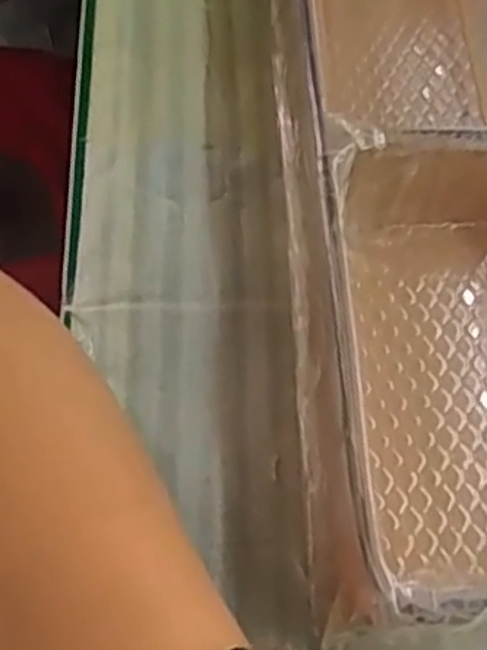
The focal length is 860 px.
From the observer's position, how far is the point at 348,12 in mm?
408

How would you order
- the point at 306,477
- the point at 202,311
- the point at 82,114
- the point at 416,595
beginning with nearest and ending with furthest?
the point at 416,595, the point at 306,477, the point at 202,311, the point at 82,114

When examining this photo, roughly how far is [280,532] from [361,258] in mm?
103

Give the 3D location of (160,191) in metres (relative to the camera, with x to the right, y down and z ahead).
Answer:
(-0.032, -0.052, 0.332)

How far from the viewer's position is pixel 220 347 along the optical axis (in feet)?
0.990

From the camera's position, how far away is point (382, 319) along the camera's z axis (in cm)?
29.9

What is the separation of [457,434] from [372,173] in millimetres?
91

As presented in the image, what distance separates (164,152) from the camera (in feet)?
1.115

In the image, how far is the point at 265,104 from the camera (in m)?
0.350

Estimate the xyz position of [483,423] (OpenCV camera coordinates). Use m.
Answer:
(0.080, 0.033, 0.282)

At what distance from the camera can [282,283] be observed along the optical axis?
309 mm

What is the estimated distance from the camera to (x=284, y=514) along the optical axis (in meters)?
0.270

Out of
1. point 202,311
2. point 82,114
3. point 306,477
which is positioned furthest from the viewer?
point 82,114

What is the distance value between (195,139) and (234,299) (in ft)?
0.239

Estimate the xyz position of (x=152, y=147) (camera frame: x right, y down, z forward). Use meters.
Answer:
(-0.036, -0.071, 0.342)

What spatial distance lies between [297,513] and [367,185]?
4.41 inches

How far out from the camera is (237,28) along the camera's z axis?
374 mm

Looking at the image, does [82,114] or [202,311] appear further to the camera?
[82,114]

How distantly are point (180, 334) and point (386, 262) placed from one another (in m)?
0.079

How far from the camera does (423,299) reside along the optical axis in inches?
11.90

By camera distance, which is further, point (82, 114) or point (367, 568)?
point (82, 114)

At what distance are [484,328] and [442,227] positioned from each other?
0.142ft
